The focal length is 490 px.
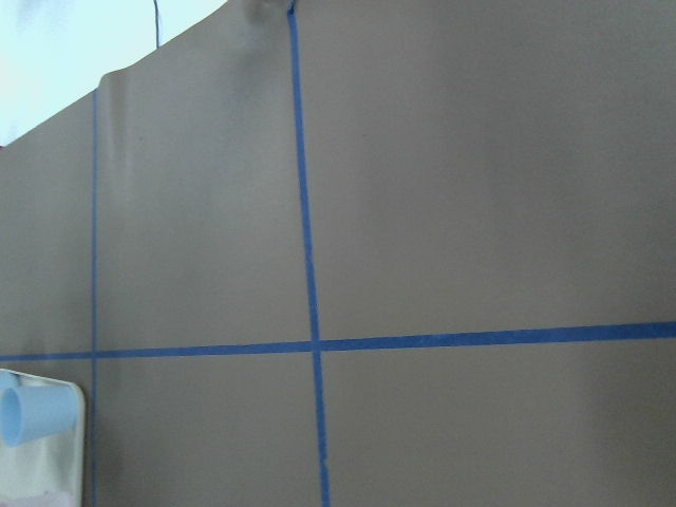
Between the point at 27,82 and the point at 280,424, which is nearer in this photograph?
the point at 280,424

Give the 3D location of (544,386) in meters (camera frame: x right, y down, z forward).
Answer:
(0.141, 0.092, 0.334)

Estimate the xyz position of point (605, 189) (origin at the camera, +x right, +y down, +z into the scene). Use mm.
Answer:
(177, -41, 324)

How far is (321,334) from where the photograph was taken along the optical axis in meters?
0.45

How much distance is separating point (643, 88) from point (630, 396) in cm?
19.8

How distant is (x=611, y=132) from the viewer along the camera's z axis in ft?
1.06

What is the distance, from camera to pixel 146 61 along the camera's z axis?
668 millimetres

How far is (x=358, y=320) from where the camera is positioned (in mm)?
429

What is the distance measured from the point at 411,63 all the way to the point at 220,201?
0.850 ft

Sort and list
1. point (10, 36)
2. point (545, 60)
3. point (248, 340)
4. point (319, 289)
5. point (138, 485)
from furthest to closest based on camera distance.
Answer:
point (10, 36) > point (138, 485) > point (248, 340) > point (319, 289) > point (545, 60)

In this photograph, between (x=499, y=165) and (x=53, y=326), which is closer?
(x=499, y=165)

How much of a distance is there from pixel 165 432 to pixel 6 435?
237 millimetres

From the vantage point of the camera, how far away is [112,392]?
64.6 cm

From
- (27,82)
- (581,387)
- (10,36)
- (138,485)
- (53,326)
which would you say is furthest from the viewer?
(10,36)

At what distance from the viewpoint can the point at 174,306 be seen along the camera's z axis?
584 mm

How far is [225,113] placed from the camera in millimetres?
560

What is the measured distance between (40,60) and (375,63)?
1027 mm

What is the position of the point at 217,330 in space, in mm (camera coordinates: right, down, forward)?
(-134, 86, 536)

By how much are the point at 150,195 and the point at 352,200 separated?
321 millimetres

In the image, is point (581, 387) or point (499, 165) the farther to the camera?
point (499, 165)

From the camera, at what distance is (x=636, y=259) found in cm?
30.9

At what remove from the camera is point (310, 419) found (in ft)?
1.48

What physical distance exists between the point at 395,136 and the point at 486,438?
25.2 cm
